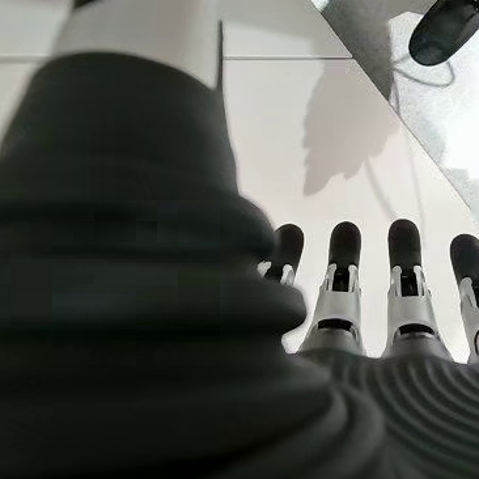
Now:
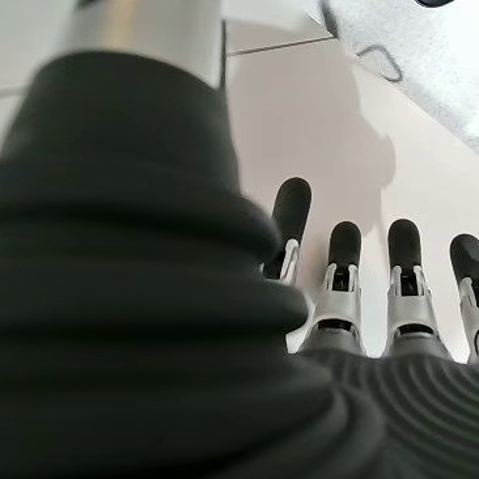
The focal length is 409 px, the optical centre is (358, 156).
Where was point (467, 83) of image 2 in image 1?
[476, 131]
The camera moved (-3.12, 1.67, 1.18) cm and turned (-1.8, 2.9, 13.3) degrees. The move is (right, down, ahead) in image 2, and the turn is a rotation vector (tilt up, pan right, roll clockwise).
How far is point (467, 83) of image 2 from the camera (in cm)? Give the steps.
Match in image 1: (476, 131)
Lens distortion: small
Without the rotation = (476, 131) rotated by (1.8, -2.9, -13.3) degrees = (444, 95)
Parallax in x = 444 - 467 = -23 px
Pixels from centre = 444 - 358 = 86 px
Depth = (focal length * move right - pixels from centre * move ahead) / parallax = (409 * (-3.12) - 86 * 1.18) / (-23) = (-1276.08 - 101.48) / (-23) = -1377.56 / (-23) = 59.9 cm
